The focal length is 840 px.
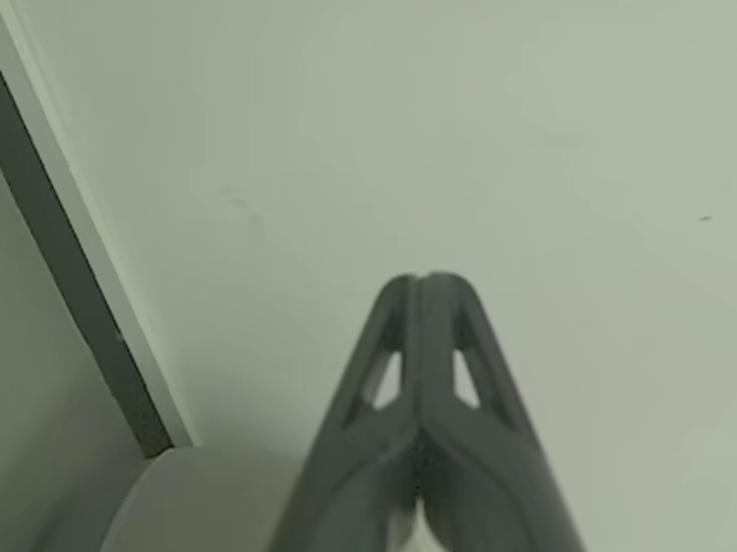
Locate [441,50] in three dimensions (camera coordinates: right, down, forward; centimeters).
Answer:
(5.7, -16.9, 61.4)

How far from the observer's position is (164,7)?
24.41 inches

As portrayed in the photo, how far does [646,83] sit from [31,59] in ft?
1.521

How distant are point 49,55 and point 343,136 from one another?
0.771 feet

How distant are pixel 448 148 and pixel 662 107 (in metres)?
0.166

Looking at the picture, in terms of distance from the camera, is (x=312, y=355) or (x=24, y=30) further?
(x=312, y=355)

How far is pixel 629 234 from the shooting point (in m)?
0.620

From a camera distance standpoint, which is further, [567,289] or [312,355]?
[312,355]

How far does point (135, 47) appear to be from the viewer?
2.097 ft

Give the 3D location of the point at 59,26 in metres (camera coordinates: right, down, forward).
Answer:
(-0.231, -0.190, 0.636)

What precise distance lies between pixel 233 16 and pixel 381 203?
18.7 centimetres

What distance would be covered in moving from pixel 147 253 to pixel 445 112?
295mm

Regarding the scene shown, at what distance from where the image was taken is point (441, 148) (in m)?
0.655

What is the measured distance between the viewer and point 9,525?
2.468ft

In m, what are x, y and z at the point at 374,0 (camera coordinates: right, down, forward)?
(0.007, -0.201, 0.601)

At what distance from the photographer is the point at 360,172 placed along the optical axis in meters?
0.677

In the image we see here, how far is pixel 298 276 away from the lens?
2.439ft

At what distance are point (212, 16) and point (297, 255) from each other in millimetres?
214

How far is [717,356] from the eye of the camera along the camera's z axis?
0.644 metres

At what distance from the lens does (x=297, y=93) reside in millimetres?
648
